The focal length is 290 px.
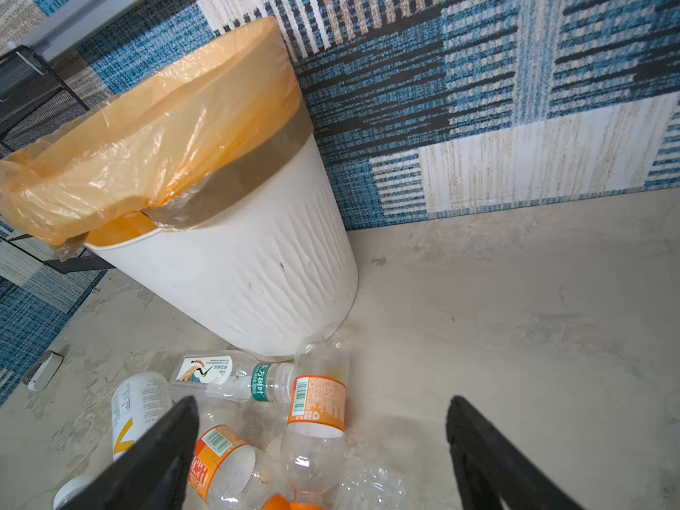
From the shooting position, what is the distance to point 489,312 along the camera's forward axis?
13.26 inches

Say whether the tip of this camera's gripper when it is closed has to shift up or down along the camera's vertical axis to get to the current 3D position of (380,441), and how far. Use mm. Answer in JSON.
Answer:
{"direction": "down", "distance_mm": 125}

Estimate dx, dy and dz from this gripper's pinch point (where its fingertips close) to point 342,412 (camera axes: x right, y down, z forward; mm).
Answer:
(8, 98, 195)

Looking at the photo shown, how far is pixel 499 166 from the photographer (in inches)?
15.56

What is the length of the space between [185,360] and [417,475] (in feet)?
0.95

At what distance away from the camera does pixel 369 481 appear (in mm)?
275

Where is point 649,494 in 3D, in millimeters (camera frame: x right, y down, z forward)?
(221, 160, 222)

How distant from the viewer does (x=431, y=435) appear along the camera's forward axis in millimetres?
283

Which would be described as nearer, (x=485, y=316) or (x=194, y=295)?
(x=194, y=295)

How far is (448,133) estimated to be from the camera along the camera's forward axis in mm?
377

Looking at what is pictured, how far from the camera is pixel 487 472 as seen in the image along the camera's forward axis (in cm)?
7.6

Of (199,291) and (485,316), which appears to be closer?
(199,291)

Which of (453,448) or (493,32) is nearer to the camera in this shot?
(453,448)

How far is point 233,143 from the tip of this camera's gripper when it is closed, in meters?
0.16

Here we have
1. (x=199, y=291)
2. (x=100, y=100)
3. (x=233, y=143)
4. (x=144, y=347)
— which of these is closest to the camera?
(x=233, y=143)

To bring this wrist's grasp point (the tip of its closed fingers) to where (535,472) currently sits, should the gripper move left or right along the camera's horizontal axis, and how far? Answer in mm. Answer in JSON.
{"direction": "right", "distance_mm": 50}

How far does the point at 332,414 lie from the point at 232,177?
0.722 feet

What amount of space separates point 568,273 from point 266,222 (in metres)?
0.33

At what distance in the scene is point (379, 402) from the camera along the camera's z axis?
0.32 metres

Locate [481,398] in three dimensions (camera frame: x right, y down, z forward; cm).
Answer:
(13.6, 12.9, 28.8)

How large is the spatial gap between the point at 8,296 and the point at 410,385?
852 mm

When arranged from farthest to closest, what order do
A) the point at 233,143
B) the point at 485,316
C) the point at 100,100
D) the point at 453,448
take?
the point at 100,100 → the point at 485,316 → the point at 233,143 → the point at 453,448

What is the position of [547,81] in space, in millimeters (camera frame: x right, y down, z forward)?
(221, -174, 320)

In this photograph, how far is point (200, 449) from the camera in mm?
283

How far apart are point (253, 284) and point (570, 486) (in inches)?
11.73

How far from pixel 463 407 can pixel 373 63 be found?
353mm

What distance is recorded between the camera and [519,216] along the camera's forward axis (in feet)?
1.31
